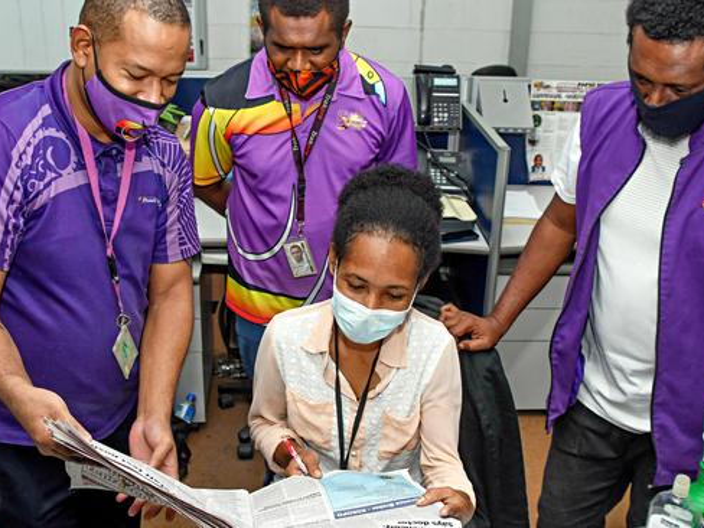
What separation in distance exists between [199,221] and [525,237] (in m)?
1.18

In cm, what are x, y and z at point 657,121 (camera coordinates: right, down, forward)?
(53, -25, 134)

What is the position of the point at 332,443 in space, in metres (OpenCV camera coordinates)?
(-0.04, 0.33, 1.40)

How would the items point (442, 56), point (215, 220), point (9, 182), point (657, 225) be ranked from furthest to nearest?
point (442, 56)
point (215, 220)
point (657, 225)
point (9, 182)

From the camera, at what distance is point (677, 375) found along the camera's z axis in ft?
4.69

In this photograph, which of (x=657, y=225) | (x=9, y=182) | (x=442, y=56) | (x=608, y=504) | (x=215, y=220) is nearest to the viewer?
(x=9, y=182)

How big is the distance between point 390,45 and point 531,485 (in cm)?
295

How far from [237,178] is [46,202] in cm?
71

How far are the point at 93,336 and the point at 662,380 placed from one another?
1.04 metres

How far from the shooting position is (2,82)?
122 inches

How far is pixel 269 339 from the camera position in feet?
4.60

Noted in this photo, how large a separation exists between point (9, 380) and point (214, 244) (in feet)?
4.97

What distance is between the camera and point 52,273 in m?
1.24

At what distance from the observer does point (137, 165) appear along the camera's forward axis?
1.32 meters

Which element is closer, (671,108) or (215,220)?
(671,108)

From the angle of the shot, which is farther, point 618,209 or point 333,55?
point 333,55

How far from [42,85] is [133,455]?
657 millimetres

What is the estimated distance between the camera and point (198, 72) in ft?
14.3

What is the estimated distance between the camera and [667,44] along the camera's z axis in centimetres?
124

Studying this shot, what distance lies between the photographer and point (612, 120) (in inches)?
57.9

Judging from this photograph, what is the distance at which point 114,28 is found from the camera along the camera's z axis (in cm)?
116

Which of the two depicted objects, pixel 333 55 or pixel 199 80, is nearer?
pixel 333 55

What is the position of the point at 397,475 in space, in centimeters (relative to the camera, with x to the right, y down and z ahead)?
(8, 36, 131)
